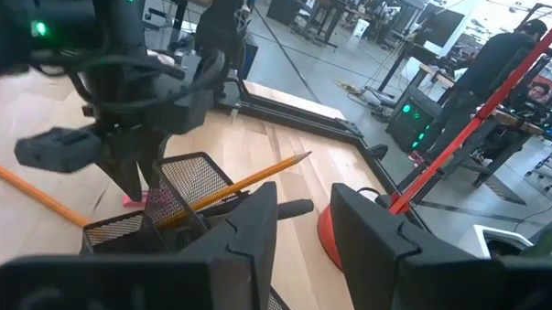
how much farther is point (351, 17) compared to point (19, 134)
Use metres. A rough figure will do. Digits only.
4.7
Tell me the distance from the viewpoint to point (501, 16). Use metres. A rough figure will do. Digits only.
3.7
Estimate the camera's range to point (187, 142). Use metres. A rough figure will do. Digits only.
0.5
Depth estimate for point (14, 42), please. Use metres. A rough figure will do. Digits only.
0.2
How far is point (435, 37) from me, looking through this camera (metres)? A rough figure will do. Digits only.
3.6
Quick check: how far is point (455, 43) from point (19, 134) (metres)? A rough figure will do. Digits only.
4.3
What's the distance from my viewpoint to point (455, 43) (metres)? A rough figure will do. Digits only.
3.6
For the log: distance between point (435, 37) and point (187, 142) (metres)? A rough figure will do. Digits only.
4.1
